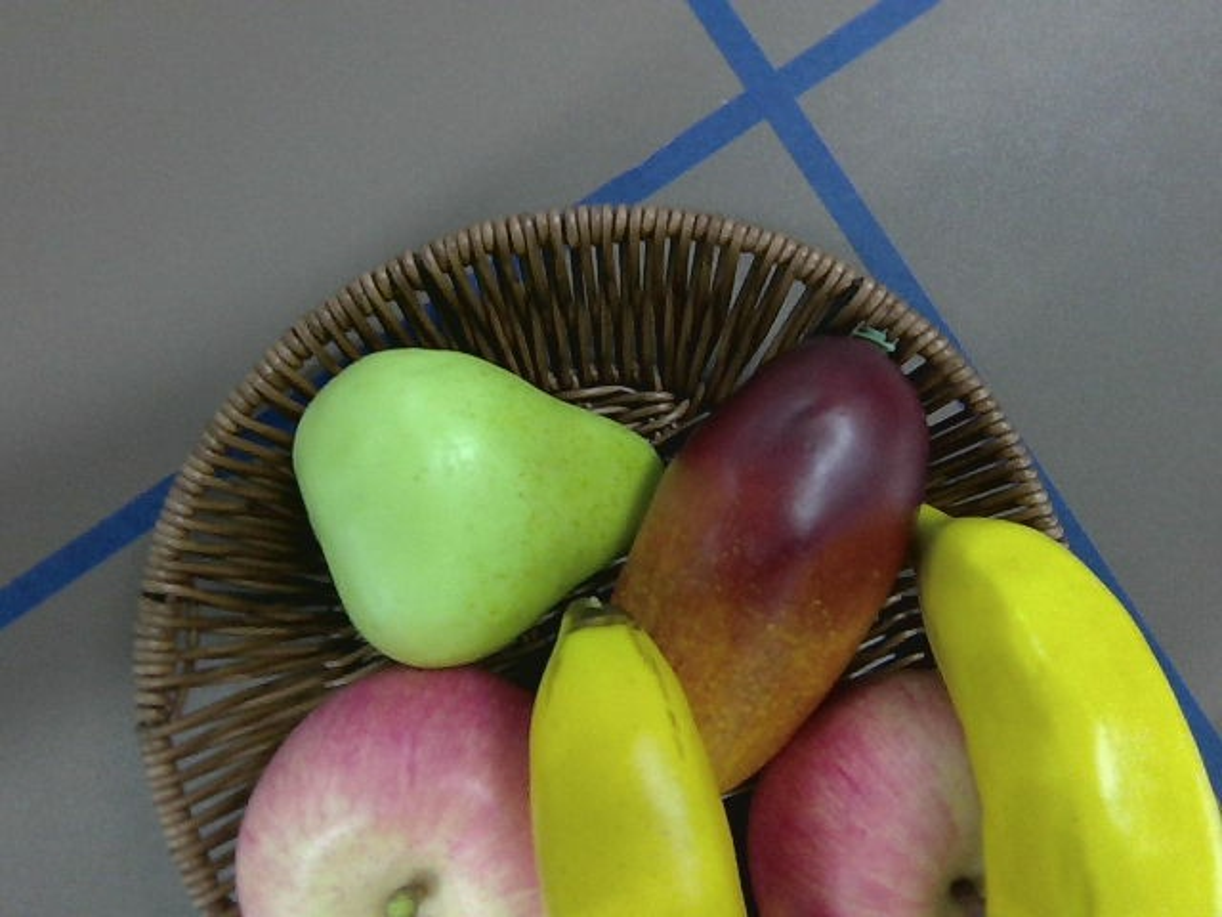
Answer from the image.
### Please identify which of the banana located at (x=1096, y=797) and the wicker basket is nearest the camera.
the banana

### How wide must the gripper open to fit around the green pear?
about 74mm

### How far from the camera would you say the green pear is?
about 189mm

